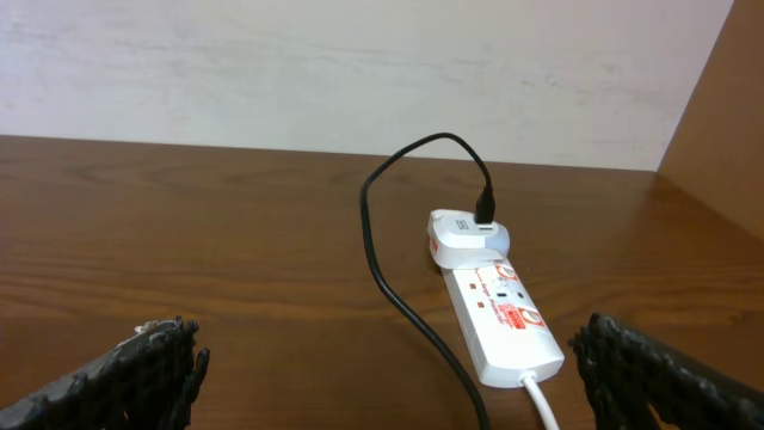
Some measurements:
Does the socket near <501, 317> lie on the left-hand or right-hand side of the gripper? Answer in a sentence.
The socket near <501, 317> is positioned to the gripper's right.
Determine if the end effector, advanced 0.3 m along its pointing direction, would still be short of the socket near <501, 317>. (Y/N)
N
